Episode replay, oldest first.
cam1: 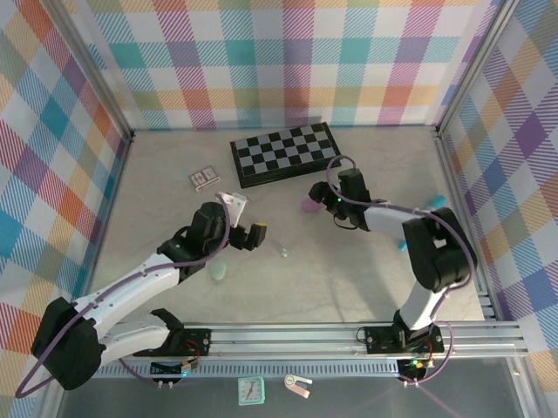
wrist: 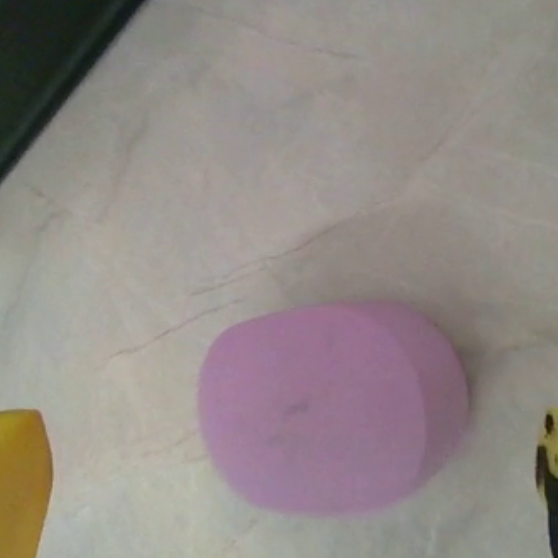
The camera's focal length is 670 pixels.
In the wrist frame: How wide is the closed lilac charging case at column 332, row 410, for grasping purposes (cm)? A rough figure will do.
4 centimeters
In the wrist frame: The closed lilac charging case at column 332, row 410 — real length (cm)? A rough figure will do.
6 centimeters
